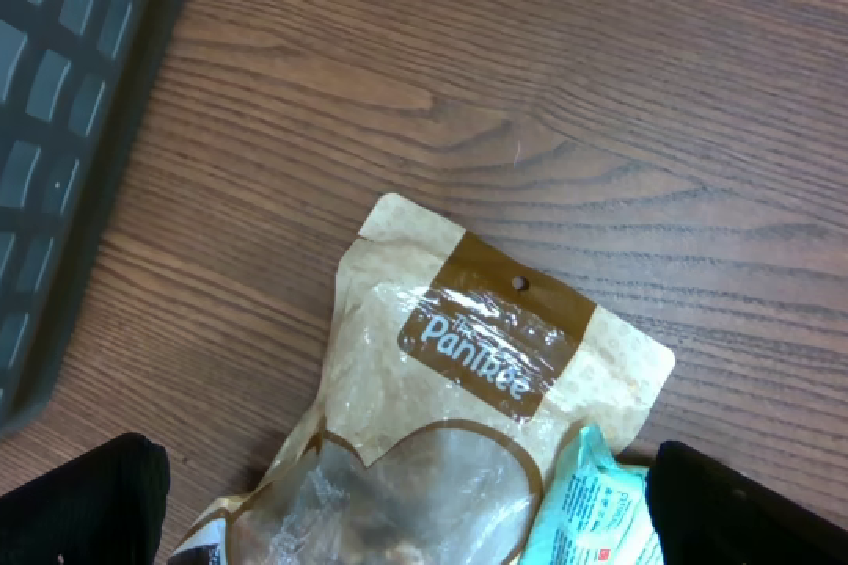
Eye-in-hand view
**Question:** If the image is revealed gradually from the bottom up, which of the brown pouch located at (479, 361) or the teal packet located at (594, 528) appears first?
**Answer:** The teal packet.

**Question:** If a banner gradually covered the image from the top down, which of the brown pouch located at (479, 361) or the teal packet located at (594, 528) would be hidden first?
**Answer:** The brown pouch.

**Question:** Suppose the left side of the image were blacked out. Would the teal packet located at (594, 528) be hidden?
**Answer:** No.

